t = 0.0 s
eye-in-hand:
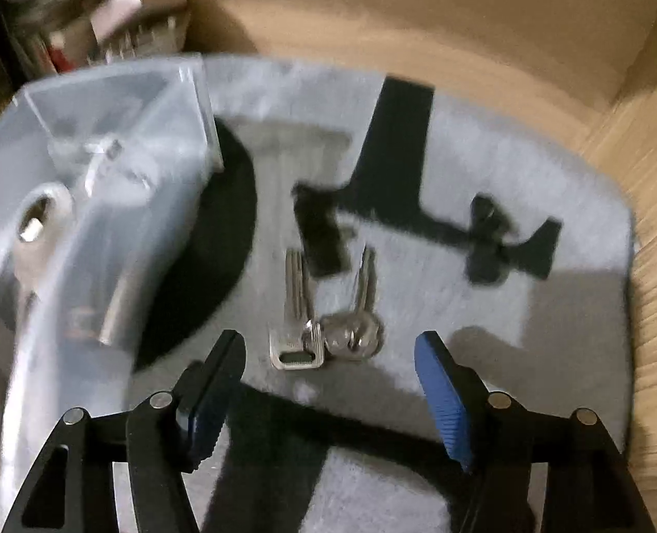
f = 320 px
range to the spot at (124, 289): 129 mm
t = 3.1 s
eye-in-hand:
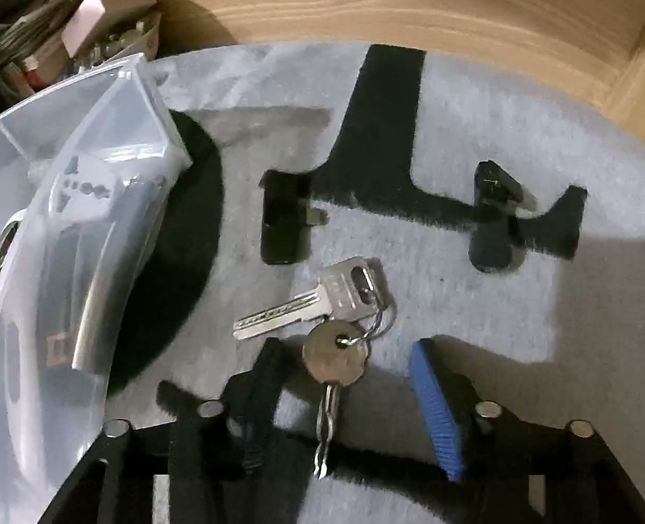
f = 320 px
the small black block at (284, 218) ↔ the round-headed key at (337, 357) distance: 68 mm
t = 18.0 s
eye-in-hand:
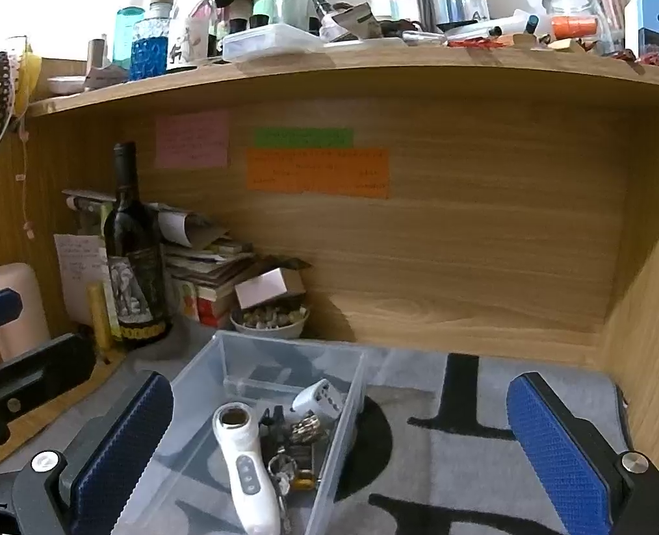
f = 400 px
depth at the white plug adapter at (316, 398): 367 mm
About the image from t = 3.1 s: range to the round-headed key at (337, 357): 119 mm
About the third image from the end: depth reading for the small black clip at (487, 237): 173 mm
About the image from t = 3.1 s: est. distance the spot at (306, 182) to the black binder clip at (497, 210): 96 mm
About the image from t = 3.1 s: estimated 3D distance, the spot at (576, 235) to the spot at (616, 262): 31 mm
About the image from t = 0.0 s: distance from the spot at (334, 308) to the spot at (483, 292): 82 mm
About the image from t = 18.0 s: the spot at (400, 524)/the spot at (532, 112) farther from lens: the spot at (532, 112)
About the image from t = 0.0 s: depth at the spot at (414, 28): 219 mm
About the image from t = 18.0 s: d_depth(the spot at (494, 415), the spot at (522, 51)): 159 mm
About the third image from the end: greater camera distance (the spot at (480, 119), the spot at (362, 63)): the spot at (362, 63)
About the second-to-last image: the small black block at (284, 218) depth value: 149 mm
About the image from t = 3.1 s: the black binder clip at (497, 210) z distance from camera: 140 mm
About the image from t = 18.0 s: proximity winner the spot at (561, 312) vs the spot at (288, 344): the spot at (288, 344)
